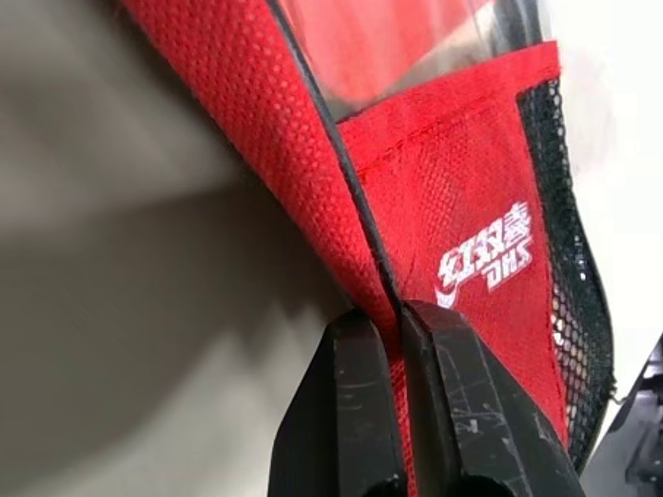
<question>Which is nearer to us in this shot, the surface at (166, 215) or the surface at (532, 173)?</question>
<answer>The surface at (166, 215).</answer>
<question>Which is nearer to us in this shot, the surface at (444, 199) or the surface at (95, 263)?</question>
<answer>The surface at (95, 263).</answer>
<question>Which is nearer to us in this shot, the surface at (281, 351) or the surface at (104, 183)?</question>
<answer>The surface at (104, 183).</answer>
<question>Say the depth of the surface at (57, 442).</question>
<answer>Approximately 8.3 cm.</answer>
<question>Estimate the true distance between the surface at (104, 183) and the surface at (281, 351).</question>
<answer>Approximately 4.8 cm.</answer>
